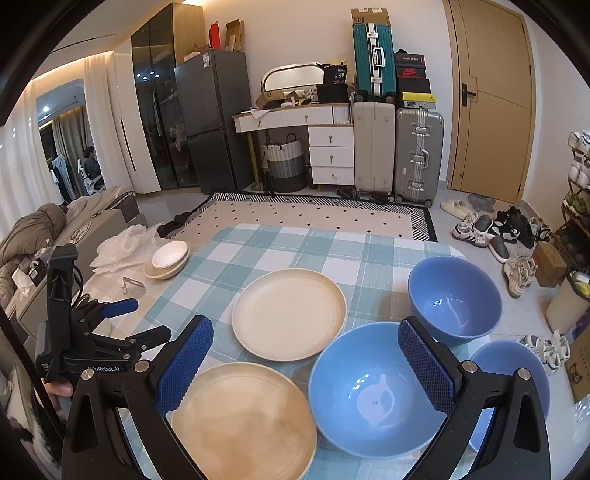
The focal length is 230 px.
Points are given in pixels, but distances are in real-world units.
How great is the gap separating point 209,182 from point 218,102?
946 mm

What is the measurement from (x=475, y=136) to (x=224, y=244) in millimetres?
2590

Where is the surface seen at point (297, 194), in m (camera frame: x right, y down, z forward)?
(-0.079, -0.588, 2.116)

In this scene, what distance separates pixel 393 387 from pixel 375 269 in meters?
0.287

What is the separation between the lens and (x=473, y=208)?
172.5cm

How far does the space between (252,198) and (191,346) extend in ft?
7.295

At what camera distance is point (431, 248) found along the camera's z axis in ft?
1.823

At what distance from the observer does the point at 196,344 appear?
0.086m

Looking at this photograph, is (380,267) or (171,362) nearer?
(171,362)

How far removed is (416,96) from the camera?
4.327 feet

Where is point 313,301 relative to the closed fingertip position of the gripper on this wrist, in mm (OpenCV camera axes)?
(14, 56, 328)

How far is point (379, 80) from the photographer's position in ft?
4.274

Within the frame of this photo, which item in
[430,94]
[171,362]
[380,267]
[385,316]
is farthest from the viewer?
[430,94]

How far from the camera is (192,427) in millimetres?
246

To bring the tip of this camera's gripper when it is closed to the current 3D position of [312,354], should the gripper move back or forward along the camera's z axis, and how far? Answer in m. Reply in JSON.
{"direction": "forward", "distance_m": 0.217}

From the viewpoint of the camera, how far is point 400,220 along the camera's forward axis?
5.313 ft

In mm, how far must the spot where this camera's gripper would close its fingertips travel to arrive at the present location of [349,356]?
207

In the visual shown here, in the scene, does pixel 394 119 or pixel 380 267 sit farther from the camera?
pixel 394 119

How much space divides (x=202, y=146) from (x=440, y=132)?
2298mm

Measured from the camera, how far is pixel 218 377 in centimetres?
31.3

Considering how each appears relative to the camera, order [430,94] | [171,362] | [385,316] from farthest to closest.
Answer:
[430,94], [385,316], [171,362]

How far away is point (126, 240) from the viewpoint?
74.1 centimetres

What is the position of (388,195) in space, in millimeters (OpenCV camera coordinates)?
(722, -533, 1850)

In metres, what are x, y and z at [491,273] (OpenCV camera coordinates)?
(1.194, 0.108, 1.089)

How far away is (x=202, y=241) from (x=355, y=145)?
4.808 feet

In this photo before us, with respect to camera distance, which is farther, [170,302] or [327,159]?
[327,159]

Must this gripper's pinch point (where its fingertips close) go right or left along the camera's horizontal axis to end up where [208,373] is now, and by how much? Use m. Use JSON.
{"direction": "left", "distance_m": 0.159}
